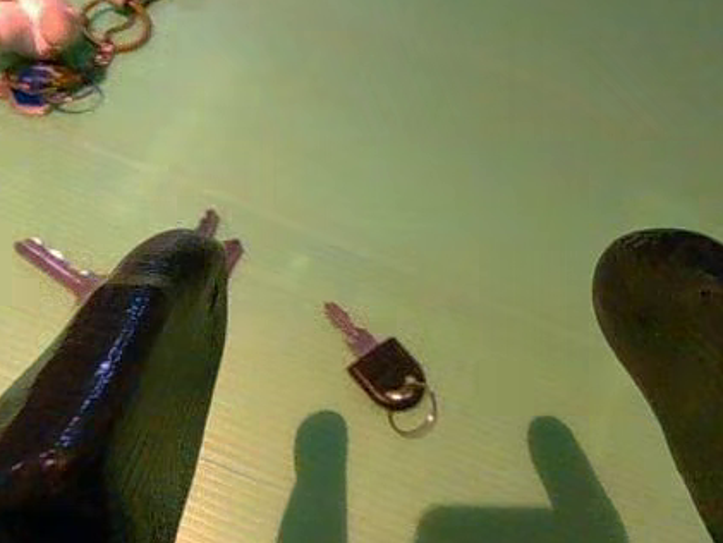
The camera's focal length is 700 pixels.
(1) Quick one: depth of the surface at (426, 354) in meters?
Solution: Relative to the camera, the surface at (426, 354) sits at a depth of 0.235 m.
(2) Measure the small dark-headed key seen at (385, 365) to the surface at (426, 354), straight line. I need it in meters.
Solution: The surface at (426, 354) lies at a distance from the small dark-headed key seen at (385, 365) of about 0.017 m.
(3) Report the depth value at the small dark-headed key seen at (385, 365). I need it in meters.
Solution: From where the picture was taken, the small dark-headed key seen at (385, 365) is about 0.225 m away.
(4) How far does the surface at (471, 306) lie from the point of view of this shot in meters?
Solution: The camera sees the surface at (471, 306) at a depth of 0.247 m.
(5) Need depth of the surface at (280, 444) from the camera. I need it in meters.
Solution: From where the picture was taken, the surface at (280, 444) is about 0.215 m away.
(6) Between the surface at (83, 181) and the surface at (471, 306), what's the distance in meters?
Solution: The surface at (83, 181) and the surface at (471, 306) sit about 0.145 m from each other.
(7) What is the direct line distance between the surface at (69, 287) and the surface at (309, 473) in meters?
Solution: The distance from the surface at (69, 287) to the surface at (309, 473) is 0.097 m.
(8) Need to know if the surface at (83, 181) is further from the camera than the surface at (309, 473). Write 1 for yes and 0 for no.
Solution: 1
